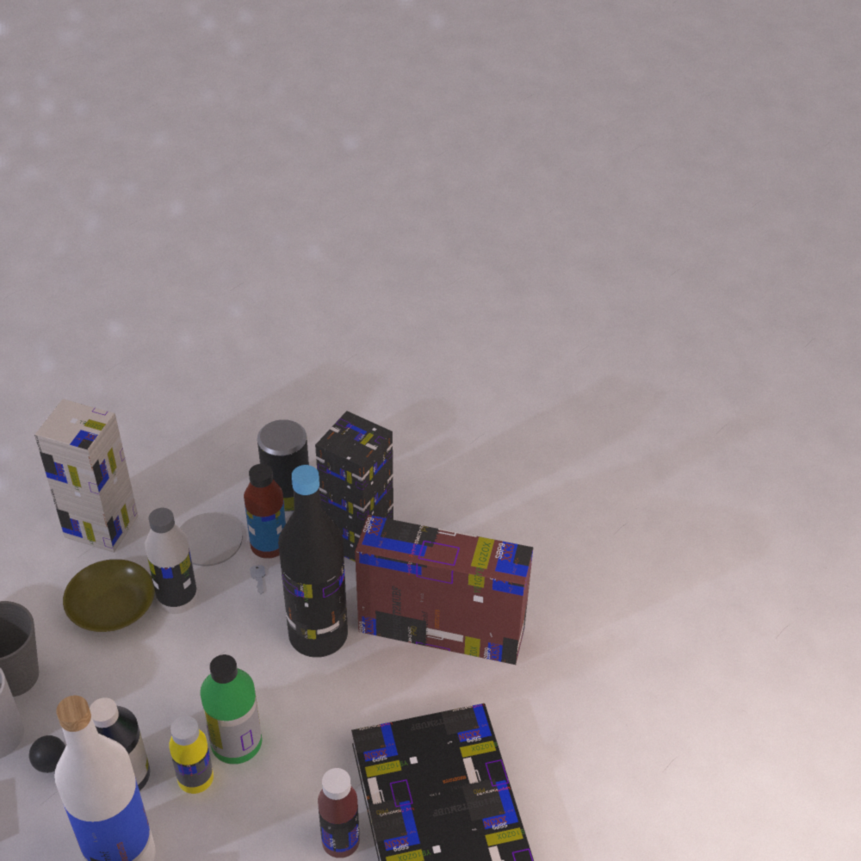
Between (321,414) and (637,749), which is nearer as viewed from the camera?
(637,749)

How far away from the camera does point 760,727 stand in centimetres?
161.2

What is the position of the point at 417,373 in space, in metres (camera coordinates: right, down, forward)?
(-0.020, -0.088, 2.036)

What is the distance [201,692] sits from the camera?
59.14 inches

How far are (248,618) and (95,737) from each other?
427 mm

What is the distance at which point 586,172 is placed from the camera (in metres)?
2.406

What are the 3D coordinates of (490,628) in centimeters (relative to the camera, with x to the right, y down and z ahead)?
(7.3, 24.3, 162.8)

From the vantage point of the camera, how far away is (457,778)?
5.001 ft

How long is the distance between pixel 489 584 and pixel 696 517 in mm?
413

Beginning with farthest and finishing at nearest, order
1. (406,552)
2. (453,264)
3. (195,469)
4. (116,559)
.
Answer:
1. (453,264)
2. (195,469)
3. (116,559)
4. (406,552)

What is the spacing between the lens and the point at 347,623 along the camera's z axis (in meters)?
1.689

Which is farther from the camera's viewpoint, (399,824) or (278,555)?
(278,555)

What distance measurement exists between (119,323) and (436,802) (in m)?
0.980

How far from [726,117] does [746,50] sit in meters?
0.260

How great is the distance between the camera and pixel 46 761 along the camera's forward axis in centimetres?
153.0

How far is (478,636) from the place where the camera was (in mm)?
1645

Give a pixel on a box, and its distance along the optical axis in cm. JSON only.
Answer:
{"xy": [356, 475], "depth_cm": 164.9}

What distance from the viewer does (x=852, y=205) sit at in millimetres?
2348
